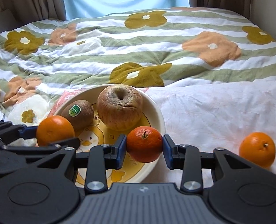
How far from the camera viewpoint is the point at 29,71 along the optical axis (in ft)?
2.60

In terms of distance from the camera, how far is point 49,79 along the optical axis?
739 mm

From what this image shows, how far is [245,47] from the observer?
0.65 meters

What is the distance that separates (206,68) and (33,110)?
733 millimetres

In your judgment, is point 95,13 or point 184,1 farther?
point 95,13

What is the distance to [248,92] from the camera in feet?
0.93

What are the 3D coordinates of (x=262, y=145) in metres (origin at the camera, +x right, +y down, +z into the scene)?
(0.166, 0.049, 0.171)

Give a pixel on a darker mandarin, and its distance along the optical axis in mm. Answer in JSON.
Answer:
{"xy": [144, 144], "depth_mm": 130}

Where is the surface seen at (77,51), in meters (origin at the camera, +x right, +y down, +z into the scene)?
(-0.337, -0.330, 0.823)

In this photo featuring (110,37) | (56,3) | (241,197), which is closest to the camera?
(241,197)

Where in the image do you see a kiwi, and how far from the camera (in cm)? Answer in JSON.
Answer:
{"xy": [79, 113], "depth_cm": 26.1}

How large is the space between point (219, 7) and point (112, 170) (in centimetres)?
145.8

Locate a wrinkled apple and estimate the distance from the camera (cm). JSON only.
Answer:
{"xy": [119, 108], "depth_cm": 22.5}

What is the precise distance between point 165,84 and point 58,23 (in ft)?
3.77

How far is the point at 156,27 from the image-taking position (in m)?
0.83

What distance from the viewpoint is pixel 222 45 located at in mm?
665

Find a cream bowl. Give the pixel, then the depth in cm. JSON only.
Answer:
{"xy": [158, 116], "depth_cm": 24.2}

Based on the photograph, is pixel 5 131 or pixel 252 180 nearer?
pixel 252 180

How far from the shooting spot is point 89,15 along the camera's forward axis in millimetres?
1303

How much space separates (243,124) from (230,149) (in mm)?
58

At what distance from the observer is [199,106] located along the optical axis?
27.9 centimetres

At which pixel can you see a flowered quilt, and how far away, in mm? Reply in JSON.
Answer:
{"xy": [119, 52], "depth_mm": 754}

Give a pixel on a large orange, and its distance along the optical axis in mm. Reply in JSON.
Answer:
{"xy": [54, 129], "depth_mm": 195}
